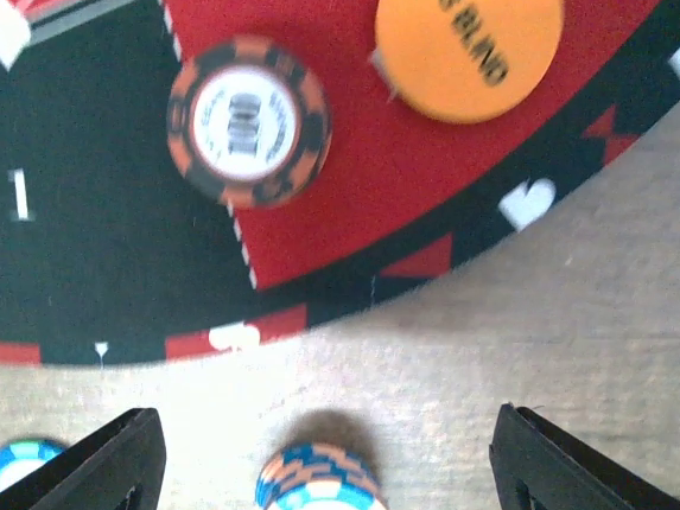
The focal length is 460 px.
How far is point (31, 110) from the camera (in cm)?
13.2
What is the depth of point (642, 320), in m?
0.143
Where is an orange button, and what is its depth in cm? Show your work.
Position in the image: (466, 50)
Endpoints: (377, 53), (554, 53)
Size in the image = 554 - 377 = 177 px
Physical size: about 4.7 cm
Depth = focal length * physical size / size in the image = 460 * 4.7 / 177 = 12.2 cm
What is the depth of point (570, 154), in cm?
13.1
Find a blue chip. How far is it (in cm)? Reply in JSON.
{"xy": [20, 458], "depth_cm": 15.5}
